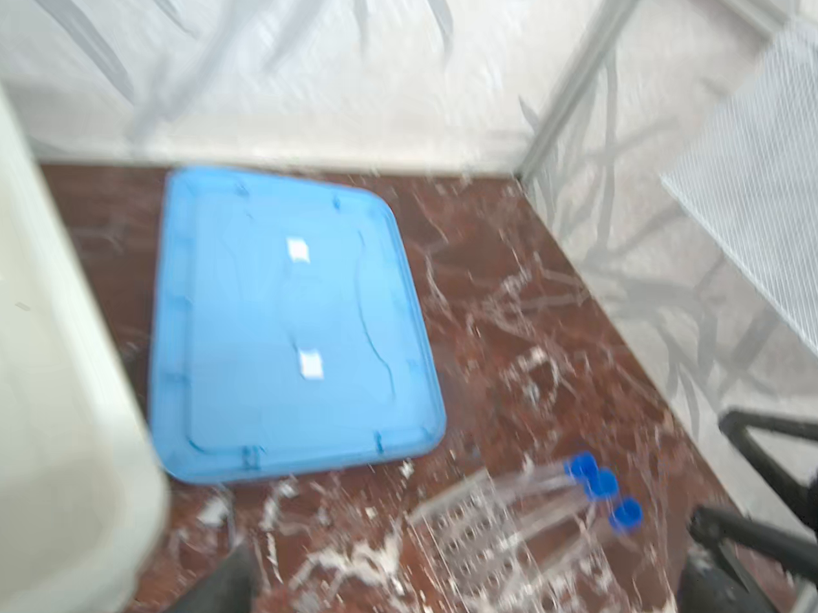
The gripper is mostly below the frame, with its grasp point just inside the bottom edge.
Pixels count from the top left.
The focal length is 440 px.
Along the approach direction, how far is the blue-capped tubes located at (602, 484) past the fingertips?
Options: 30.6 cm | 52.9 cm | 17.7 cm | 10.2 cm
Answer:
30.6 cm
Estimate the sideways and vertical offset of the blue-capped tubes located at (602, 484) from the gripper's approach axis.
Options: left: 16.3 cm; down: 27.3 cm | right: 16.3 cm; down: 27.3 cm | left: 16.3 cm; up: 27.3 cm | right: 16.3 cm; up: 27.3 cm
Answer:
right: 16.3 cm; down: 27.3 cm
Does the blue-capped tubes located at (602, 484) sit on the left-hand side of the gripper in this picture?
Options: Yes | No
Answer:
No
